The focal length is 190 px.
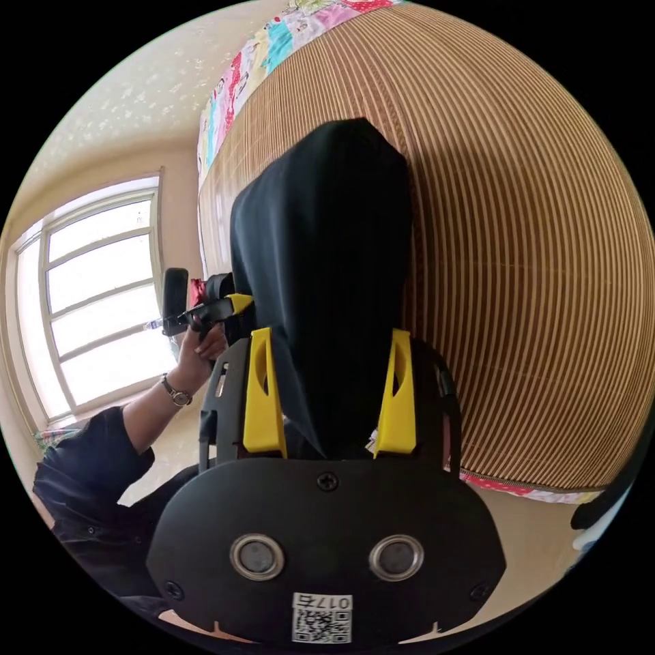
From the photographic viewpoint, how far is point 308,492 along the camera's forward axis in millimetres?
41

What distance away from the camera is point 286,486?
4.2 centimetres

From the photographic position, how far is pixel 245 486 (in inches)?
1.62

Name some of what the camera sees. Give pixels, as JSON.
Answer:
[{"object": "window", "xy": [95, 307]}, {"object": "mat", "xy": [532, 259]}]
